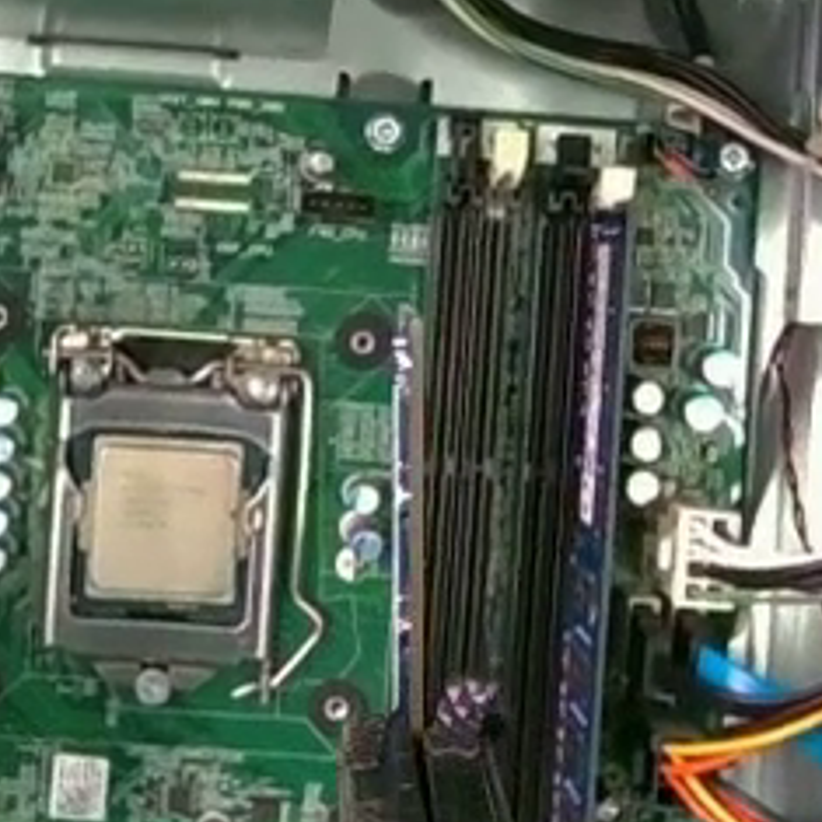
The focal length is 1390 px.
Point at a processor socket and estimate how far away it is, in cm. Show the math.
Position in the image: (183, 428)
Edge pixels: (168, 669), (182, 333)
Size in pixels = sqrt((182 - 168)**2 + (669 - 333)**2) = 336 px
Actual size ~ 6.8 cm
Depth = focal length * actual size / size in pixels = 1390 * 6.8 / 336 = 28.1 cm
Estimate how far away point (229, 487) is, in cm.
27.9
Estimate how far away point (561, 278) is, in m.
0.282
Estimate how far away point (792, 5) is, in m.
0.301
